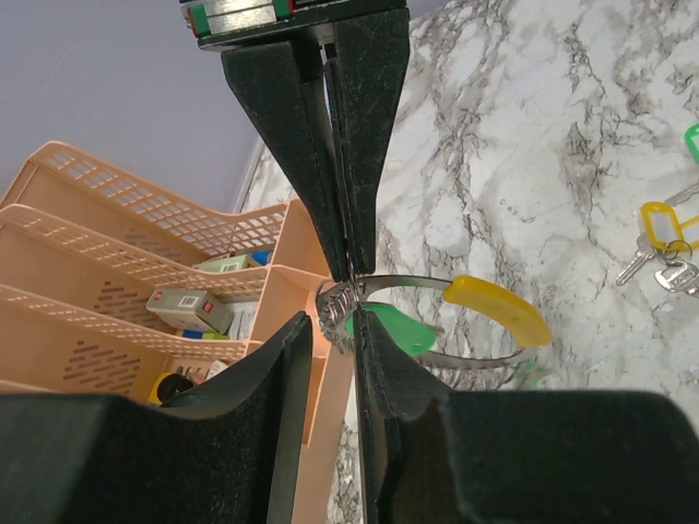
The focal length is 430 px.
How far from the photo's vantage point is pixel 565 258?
0.36 metres

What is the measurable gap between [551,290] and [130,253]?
0.44 m

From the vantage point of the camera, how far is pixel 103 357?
1.769ft

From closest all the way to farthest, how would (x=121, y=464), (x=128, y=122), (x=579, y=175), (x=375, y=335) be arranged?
1. (x=121, y=464)
2. (x=375, y=335)
3. (x=579, y=175)
4. (x=128, y=122)

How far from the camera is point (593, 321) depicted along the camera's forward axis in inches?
12.73

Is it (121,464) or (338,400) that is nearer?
(121,464)

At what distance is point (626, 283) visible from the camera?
322 mm

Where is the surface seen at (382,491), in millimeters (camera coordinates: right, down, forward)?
(4, 33, 62)

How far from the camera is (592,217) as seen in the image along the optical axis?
1.178ft

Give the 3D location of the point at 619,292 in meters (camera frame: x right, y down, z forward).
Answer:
(0.202, 0.018, 0.322)

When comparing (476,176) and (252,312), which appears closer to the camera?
(476,176)

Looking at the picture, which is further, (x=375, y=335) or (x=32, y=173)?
(x=32, y=173)

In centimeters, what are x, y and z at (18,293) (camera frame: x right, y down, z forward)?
(-33.4, 2.5, 42.2)

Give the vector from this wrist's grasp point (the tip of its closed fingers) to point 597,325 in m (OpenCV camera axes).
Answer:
(0.191, 0.025, 0.171)

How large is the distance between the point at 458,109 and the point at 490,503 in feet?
1.76

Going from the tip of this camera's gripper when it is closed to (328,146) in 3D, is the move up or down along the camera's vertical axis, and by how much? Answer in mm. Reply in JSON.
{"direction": "up", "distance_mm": 57}

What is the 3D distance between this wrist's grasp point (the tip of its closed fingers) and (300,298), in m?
0.33

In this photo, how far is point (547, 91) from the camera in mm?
445

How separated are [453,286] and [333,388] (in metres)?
0.27

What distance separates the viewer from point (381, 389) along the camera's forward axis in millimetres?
80

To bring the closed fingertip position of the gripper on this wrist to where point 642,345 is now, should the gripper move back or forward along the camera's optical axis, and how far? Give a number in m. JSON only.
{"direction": "forward", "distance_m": 0.149}

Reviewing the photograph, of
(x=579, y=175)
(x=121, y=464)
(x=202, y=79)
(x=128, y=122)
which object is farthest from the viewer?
(x=202, y=79)

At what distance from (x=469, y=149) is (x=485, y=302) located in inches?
13.57

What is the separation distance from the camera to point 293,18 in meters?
0.12

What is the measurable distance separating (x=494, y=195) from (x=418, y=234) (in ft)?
0.28

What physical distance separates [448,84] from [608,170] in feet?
0.82

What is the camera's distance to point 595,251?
1.132 feet
